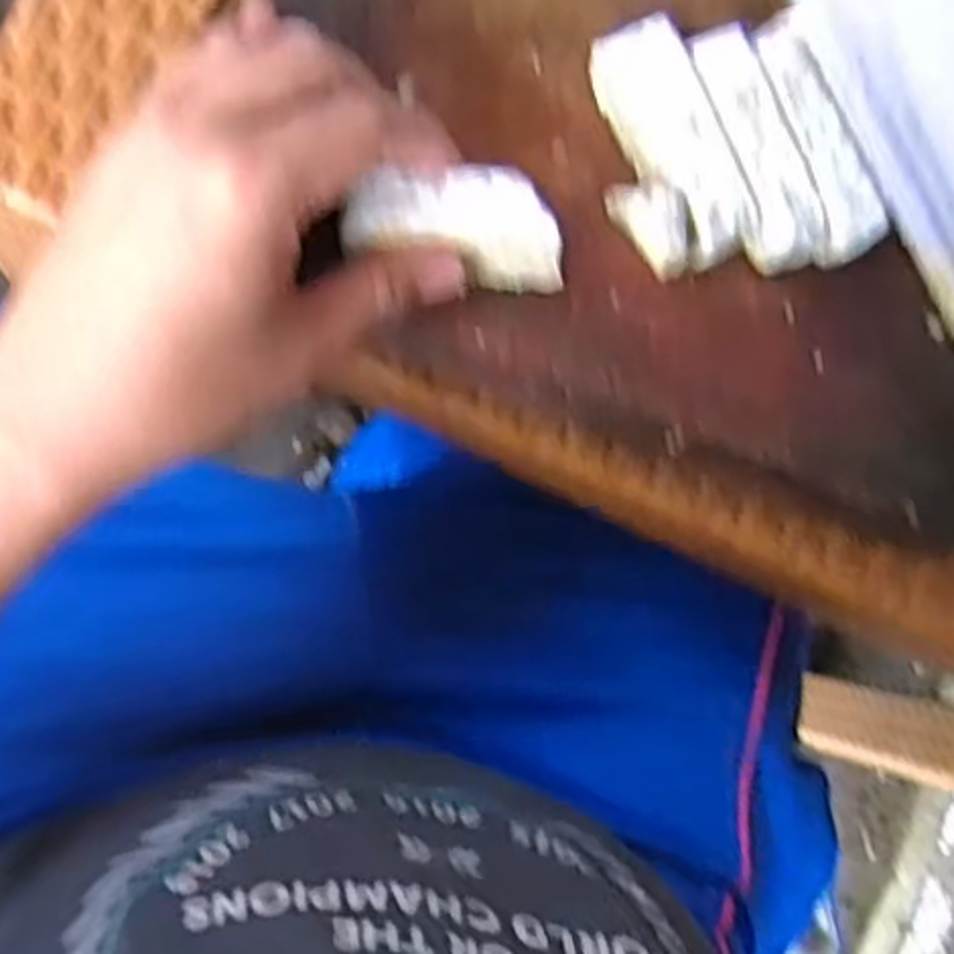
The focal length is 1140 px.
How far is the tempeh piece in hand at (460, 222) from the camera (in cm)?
35.8
